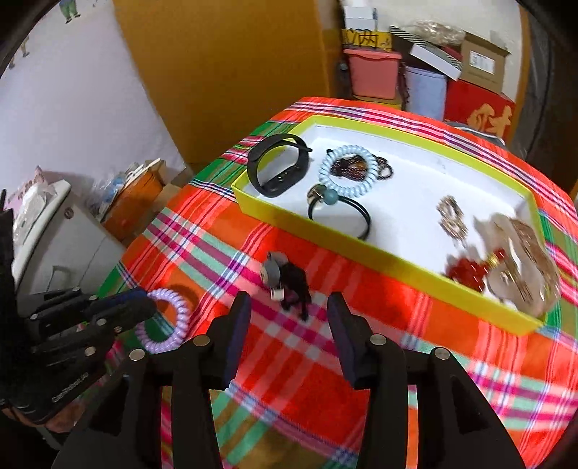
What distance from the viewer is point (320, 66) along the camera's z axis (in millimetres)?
492

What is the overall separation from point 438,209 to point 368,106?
0.232m

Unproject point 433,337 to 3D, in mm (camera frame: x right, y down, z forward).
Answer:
(96, 63, 113)

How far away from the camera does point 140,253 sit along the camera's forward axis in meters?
0.201

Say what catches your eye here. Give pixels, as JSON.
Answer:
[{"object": "black bear-charm hair tie", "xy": [289, 281]}]

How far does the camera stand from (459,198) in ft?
0.550

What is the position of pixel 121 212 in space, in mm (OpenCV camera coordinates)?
(-559, -100, 593)

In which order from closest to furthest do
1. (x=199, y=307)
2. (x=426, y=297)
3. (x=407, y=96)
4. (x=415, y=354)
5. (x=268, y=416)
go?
(x=415, y=354) < (x=268, y=416) < (x=426, y=297) < (x=199, y=307) < (x=407, y=96)

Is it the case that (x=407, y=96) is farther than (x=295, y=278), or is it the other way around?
(x=407, y=96)

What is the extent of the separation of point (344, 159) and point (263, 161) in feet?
0.257

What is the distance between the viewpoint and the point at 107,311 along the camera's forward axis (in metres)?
0.109

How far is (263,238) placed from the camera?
18.2cm

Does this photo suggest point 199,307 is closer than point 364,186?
Yes

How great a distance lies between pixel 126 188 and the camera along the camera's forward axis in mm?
651

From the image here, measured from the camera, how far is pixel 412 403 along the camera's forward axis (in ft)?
0.307

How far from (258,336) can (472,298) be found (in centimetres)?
14.3

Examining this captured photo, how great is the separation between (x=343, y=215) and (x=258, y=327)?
0.361ft

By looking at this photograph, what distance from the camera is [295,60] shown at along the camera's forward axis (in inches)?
19.39
